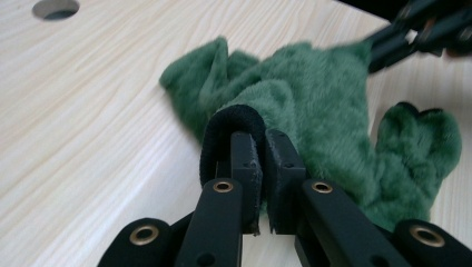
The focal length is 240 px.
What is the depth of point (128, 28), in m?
0.283
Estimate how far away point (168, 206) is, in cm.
18.5
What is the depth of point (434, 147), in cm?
20.8
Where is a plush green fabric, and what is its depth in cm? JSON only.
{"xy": [302, 86], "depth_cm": 13.9}
